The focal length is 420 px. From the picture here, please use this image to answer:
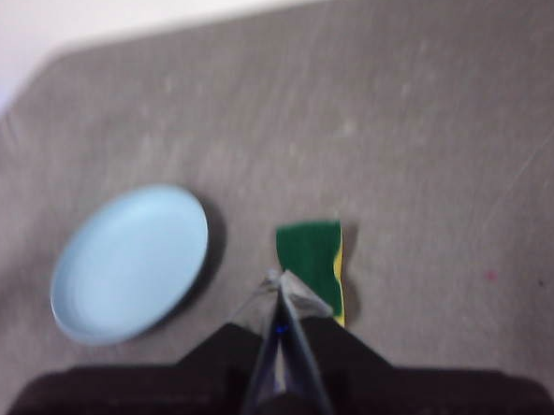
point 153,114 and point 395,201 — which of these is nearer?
point 395,201

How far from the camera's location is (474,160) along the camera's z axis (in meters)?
0.43

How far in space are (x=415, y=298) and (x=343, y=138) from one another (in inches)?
8.67

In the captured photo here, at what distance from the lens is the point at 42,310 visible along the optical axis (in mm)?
526

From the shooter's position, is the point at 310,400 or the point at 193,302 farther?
the point at 193,302

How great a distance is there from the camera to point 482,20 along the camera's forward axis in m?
0.55

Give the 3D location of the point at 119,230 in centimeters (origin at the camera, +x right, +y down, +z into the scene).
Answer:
(-20.2, 2.9, 54.5)

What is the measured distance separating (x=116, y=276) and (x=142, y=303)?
0.200ft

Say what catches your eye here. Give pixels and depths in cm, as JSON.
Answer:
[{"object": "sponge", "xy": [313, 264], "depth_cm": 39.6}, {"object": "plate", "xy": [130, 264], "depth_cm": 50.8}]

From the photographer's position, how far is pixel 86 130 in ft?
2.40

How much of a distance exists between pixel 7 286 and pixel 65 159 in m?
0.23

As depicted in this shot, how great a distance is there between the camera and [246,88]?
64.2cm

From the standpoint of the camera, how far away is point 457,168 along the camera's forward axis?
17.04 inches

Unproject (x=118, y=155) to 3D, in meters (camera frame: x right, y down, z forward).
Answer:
(-0.246, -0.081, 0.657)

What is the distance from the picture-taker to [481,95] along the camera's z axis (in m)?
0.48

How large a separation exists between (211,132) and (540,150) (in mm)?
409

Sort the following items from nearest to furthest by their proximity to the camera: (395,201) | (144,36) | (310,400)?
1. (310,400)
2. (395,201)
3. (144,36)

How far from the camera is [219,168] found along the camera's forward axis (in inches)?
22.12
